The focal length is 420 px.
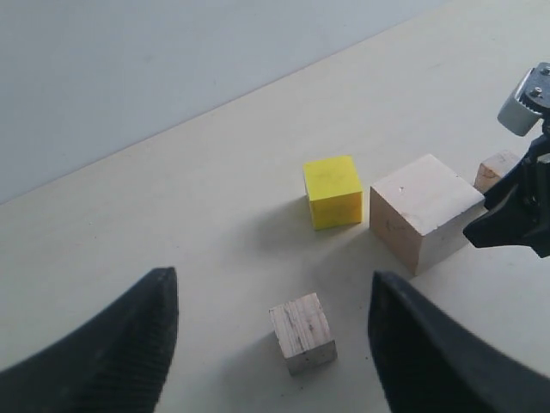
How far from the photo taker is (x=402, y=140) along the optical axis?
23.35 inches

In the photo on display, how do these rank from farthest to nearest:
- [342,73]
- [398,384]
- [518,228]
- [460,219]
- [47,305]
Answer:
[342,73], [47,305], [460,219], [518,228], [398,384]

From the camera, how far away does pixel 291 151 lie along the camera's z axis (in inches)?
24.21

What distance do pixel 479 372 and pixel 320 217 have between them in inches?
16.88

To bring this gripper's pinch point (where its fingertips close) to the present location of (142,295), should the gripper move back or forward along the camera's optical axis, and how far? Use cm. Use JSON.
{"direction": "back", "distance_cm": 2.3}

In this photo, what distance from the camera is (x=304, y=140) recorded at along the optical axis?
2.051ft

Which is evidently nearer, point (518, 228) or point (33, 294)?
point (518, 228)

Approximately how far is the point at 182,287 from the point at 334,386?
0.203 m

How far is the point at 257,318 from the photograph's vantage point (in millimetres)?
460

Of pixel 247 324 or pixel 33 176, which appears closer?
pixel 247 324

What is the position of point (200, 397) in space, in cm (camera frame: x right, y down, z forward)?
(-7.1, 20.6, 41.8)

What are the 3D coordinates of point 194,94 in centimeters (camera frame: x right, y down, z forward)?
(-12.5, -14.8, 67.4)

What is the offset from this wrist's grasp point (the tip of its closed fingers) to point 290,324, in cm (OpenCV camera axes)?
(1.5, 9.7, 27.8)

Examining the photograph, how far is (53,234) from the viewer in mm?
587

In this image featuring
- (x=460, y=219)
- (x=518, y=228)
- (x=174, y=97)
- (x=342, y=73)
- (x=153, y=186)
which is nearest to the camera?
(x=518, y=228)

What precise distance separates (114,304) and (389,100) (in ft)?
2.027

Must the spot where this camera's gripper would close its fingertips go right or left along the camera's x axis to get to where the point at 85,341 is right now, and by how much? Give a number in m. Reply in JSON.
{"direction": "left", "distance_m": 0.036}

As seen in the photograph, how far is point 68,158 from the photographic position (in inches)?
25.49

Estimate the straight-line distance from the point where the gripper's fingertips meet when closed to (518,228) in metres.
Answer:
0.309

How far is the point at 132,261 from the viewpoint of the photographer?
1.757ft

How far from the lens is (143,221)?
1.884 ft

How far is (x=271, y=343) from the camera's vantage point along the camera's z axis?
0.440 meters

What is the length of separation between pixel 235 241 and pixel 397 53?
17.21 inches

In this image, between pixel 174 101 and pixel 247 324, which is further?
pixel 174 101

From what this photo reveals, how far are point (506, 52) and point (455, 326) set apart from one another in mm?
719

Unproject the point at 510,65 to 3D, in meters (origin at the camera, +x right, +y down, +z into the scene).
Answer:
(0.365, -0.186, 0.657)

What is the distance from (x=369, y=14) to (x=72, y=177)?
556 millimetres
